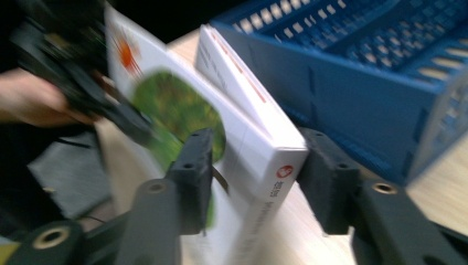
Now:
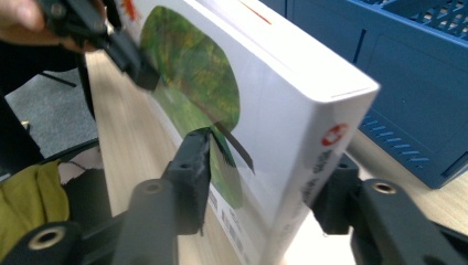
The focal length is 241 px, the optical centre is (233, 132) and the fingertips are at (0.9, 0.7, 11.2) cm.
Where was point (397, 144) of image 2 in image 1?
[361, 152]
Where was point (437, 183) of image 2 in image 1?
[401, 181]
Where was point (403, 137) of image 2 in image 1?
[363, 147]
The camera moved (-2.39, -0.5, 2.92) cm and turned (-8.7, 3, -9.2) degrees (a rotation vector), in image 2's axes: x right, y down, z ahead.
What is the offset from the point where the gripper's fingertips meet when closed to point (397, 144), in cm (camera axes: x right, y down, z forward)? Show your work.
Same point in image 1: (361, 152)
Lens distortion: small
Corrected for the turn = (361, 152) rotated by (8.7, -3, 9.2) degrees = (343, 134)
Parallax in x = 343 − 397 = -54 px
Pixels from centre = 343 − 233 = 110 px
Depth = (focal length × move right − pixels from centre × move ahead) / parallax = (241 × (-2.39) − 110 × 2.92) / (-54) = (-575.99 − 321.2) / (-54) = -897.19 / (-54) = 16.6 cm
Right of the camera = (x − centre x) × depth / focal length = (397 − 233) × 16.6 / 241 = 11.3 cm
Down from the camera = (y − centre y) × depth / focal length = (144 − 132) × 16.6 / 241 = 0.8 cm
From the fingertips = (right, down, depth) − fingertips = (11.3, 0.8, 16.6) − (0.9, 0.7, 11.2) = (10.4, 0.1, 5.4) cm
If I closed now, would that point be between the fingertips? no
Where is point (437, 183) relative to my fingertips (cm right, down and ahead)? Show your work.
Same point in image 1: (401, 181)
Lens distortion: small
Corrected for the turn = (401, 181) rotated by (8.7, -3, 9.2) degrees = (372, 166)
Parallax in x = 372 − 437 = -65 px
Pixels from centre = 372 − 233 = 139 px
Depth = (focal length × move right − pixels from centre × move ahead) / parallax = (241 × (-2.39) − 139 × 2.92) / (-65) = (-575.99 − 405.88) / (-65) = -981.87 / (-65) = 15.1 cm
Right of the camera ≈ 12.9 cm
Down from the camera ≈ 3.3 cm
From the fingertips = (right, down, depth) − fingertips = (12.9, 3.3, 15.1) − (0.9, 0.7, 11.2) = (12.0, 2.6, 3.9) cm
If I closed now, would that point be between the fingertips? no
